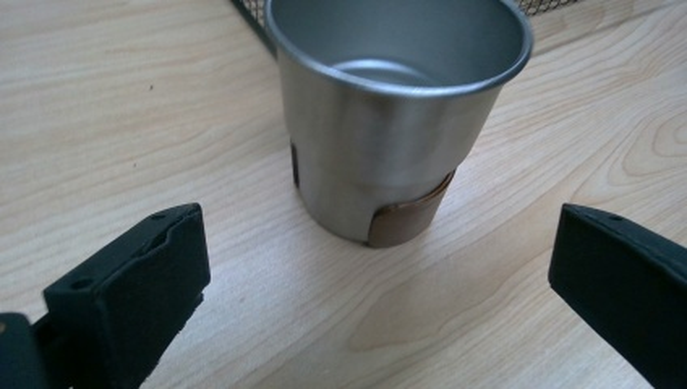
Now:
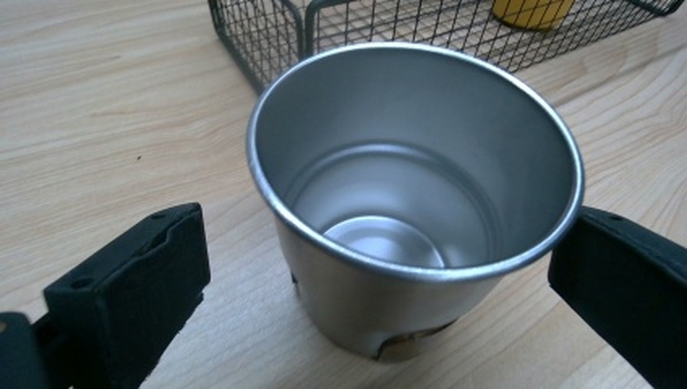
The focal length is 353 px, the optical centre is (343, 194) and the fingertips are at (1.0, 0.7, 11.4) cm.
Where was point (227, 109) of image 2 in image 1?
[232, 50]
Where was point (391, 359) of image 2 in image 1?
[380, 242]
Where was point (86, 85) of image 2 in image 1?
[98, 26]
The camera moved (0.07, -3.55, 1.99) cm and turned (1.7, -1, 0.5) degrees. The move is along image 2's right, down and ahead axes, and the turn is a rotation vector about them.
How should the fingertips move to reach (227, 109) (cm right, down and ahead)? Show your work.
In image 1: (232, 50)
Lens distortion: small
Without the rotation = (232, 50) rotated by (-1.7, 1, -0.5) degrees = (239, 64)
Disparity in y = 64 - 109 = -45 px
Pixels from centre = 64 - 194 = -130 px
Depth = (focal length * move down - pixels from centre * move ahead) / disparity = (353 * (-3.55) - (-130) * 1.99) / (-45) = (-1253.15 - (-258.7)) / (-45) = -994.45 / (-45) = 22.1 cm
Right of the camera = (x - centre x) * depth / focal length = (227 - 343) * 22.1 / 353 = -7.3 cm
Down from the camera = (y - centre y) * depth / focal length = (109 - 194) * 22.1 / 353 = -5.3 cm
Offset = (right, down, depth) - fingertips = (-7.3, -5.3, 22.1) - (1.0, 0.7, 11.4) = (-8.3, -6.0, 10.7) cm
Between the fingers? no
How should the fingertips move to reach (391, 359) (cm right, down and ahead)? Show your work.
In image 1: (380, 242)
Lens distortion: small
Without the rotation = (380, 242) rotated by (-1.7, 1, -0.5) degrees = (387, 252)
Disparity in y = 252 - 359 = -107 px
Pixels from centre = 252 - 194 = 58 px
Depth = (focal length * move down - pixels from centre * move ahead) / disparity = (353 * (-3.55) - 58 * 1.99) / (-107) = (-1253.15 - 115.42) / (-107) = -1368.57 / (-107) = 12.8 cm
Right of the camera = (x - centre x) * depth / focal length = (391 - 343) * 12.8 / 353 = 1.7 cm
Down from the camera = (y - centre y) * depth / focal length = (359 - 194) * 12.8 / 353 = 6.0 cm
Offset = (right, down, depth) - fingertips = (1.7, 6.0, 12.8) - (1.0, 0.7, 11.4) = (0.7, 5.3, 1.4) cm
Between the fingers? no
